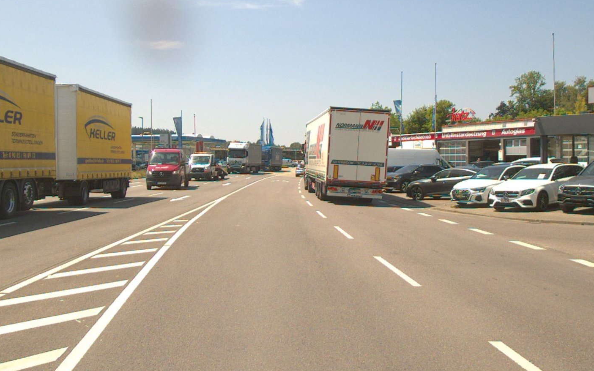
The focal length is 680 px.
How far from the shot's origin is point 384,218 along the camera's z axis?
70.2 ft

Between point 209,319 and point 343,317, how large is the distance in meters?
1.40

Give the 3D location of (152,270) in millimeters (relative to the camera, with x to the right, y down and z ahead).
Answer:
(-2120, 1189, 10008)

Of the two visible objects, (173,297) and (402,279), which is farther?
(402,279)

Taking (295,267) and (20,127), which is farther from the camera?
(20,127)

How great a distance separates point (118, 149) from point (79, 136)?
15.8ft

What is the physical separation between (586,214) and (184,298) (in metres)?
17.0

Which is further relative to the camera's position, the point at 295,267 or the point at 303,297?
the point at 295,267

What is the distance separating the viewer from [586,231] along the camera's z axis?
1732cm

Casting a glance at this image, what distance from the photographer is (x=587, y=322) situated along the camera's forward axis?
7.16 meters

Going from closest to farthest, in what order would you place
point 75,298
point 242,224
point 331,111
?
point 75,298 → point 242,224 → point 331,111

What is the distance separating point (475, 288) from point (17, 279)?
6.11 m

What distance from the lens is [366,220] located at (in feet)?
66.9

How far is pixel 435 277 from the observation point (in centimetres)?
1000

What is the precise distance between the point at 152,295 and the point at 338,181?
20.5 metres

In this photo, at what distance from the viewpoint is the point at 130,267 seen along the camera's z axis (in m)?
10.3

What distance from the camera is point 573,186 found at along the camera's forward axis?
2241 centimetres

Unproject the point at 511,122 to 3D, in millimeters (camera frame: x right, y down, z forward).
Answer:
(23292, -6488, 74420)

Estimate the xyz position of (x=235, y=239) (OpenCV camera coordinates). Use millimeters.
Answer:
(-1316, 1091, 14536)

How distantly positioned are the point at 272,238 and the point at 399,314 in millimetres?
7818

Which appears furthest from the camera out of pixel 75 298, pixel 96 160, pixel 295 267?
pixel 96 160

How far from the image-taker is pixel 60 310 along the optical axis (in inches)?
287

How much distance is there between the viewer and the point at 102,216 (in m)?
20.3
